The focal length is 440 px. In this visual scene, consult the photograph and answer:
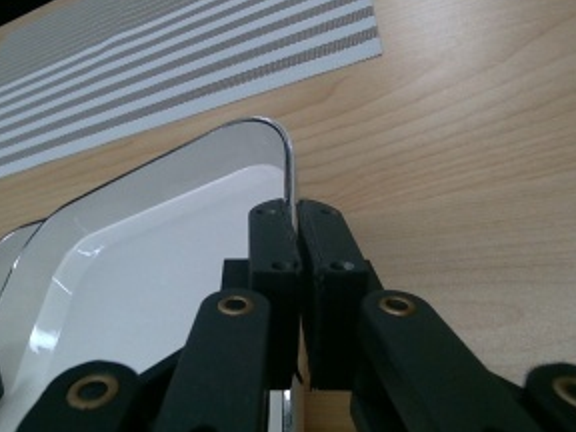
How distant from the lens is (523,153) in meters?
0.165

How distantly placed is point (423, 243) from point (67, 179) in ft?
0.735

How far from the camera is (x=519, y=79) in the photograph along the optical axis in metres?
0.186

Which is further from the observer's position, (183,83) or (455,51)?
(183,83)

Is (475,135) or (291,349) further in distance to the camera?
(475,135)

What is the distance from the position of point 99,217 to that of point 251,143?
0.087 meters

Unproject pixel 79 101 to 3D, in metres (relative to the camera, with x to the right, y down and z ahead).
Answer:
(-0.166, -0.091, 0.330)

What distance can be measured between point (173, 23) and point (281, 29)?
0.392 ft

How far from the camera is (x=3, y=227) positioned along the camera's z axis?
268 mm

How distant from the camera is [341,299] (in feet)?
0.253

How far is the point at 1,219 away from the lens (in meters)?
0.274

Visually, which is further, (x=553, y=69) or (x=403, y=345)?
(x=553, y=69)

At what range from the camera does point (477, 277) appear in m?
0.145

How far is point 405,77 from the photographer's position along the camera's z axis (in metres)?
0.210

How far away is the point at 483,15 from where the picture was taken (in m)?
0.215

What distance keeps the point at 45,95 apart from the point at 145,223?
9.49 inches

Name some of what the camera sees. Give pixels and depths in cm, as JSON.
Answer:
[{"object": "grey-and-white striped placemat", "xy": [131, 61], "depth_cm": 33.3}]

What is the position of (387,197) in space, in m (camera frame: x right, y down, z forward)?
(0.039, -0.008, 0.175)
